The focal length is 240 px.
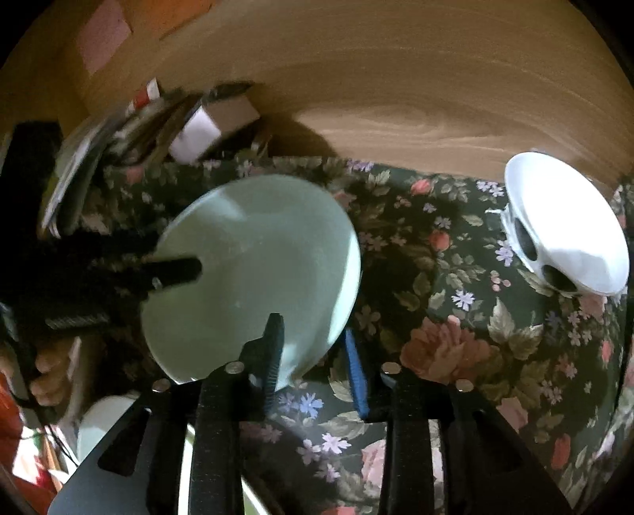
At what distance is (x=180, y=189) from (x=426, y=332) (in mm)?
224

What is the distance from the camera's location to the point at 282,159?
0.644 feet

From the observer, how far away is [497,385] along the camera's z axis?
3.87 inches

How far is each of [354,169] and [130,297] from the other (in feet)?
0.689

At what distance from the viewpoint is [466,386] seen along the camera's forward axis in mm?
64

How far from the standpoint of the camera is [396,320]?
14.0cm

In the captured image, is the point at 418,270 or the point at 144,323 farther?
the point at 418,270

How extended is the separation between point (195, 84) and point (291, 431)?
13.11 inches

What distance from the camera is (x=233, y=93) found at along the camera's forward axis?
18.5cm

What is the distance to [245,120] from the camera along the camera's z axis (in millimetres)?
200

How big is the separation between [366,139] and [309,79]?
0.081m

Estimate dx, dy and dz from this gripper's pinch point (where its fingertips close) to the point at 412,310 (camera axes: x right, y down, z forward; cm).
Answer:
(6.1, -0.6, 1.2)

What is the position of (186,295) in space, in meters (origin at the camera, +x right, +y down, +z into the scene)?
(-0.090, 0.025, 0.158)

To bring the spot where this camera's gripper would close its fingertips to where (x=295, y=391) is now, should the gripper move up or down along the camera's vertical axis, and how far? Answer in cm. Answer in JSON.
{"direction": "down", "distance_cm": 4.1}

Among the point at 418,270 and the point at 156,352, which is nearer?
the point at 156,352

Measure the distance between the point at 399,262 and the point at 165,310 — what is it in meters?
0.163

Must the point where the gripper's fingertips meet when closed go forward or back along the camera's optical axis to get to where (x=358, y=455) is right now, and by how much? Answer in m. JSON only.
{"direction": "back", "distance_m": 0.030}

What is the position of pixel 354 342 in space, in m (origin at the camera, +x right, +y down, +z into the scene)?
(0.017, 0.033, 0.093)

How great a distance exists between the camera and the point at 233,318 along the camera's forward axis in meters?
0.159

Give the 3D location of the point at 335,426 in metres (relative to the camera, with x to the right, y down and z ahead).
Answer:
(0.013, 0.091, 0.112)

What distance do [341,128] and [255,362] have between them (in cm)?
21.8

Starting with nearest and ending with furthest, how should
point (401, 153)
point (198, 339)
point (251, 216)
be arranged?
1. point (198, 339)
2. point (251, 216)
3. point (401, 153)

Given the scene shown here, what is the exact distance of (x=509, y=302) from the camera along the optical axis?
123 mm

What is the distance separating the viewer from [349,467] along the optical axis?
95 millimetres

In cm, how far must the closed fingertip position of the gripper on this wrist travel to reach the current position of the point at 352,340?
3.8

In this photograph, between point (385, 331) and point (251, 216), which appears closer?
point (385, 331)

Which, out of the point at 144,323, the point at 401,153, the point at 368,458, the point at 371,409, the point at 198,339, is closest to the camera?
the point at 371,409
